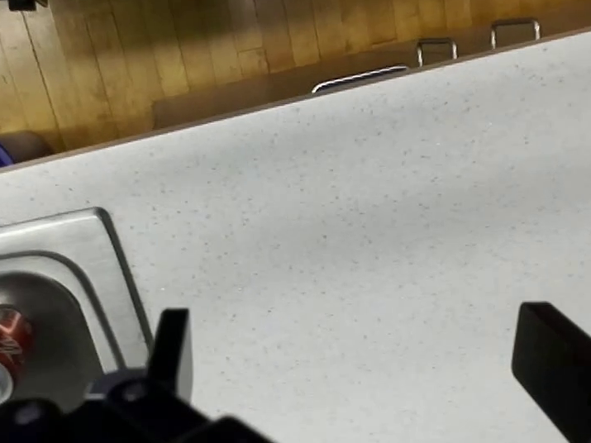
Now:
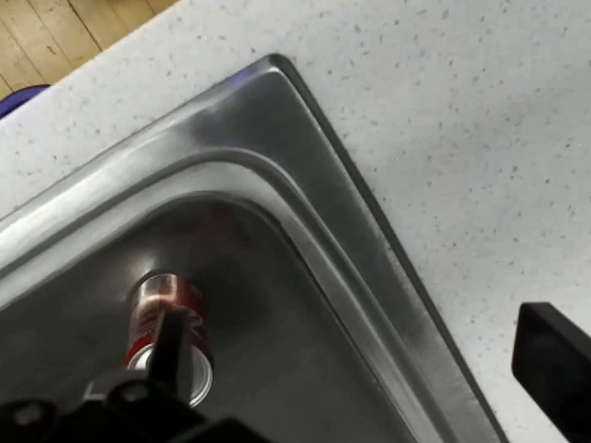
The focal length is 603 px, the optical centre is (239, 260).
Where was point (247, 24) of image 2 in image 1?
[88, 186]
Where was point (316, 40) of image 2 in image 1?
[127, 208]
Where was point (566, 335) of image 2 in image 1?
on the gripper
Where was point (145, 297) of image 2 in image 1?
out of view
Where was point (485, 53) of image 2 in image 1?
[228, 244]
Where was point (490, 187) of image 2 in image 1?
[217, 321]
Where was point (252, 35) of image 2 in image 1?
[89, 193]
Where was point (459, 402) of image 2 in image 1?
out of view
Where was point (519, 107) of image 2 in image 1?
[243, 280]
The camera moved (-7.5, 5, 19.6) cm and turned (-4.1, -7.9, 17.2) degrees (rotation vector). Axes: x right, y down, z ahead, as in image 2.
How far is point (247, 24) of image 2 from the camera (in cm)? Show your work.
Same point in image 1: (88, 186)
Lens distortion: small
Corrected for the turn = (88, 186) rotated by (4.1, 7.9, -17.2) degrees = (151, 180)
Parallax in y = 180 − 24 = 156 px
Pixels from centre = 180 − 260 = -80 px
Depth = (focal length × move down − pixels from centre × move ahead) / parallax = (603 × 5 − (-80) × 19.6) / 156 = (3015 − (-1568)) / 156 = 4583 / 156 = 29.4 cm
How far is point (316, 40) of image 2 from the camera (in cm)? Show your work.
Same point in image 1: (127, 208)
Lens distortion: small
Corrected for the turn = (127, 208) rotated by (4.1, 7.9, -17.2) degrees = (193, 189)
Parallax in y = 189 − 40 = 149 px
Pixels from centre = 189 − 260 = -71 px
Depth = (focal length × move down − pixels from centre × move ahead) / parallax = (603 × 5 − (-71) × 19.6) / 149 = (3015 − (-1391.6)) / 149 = 4406.6 / 149 = 29.6 cm
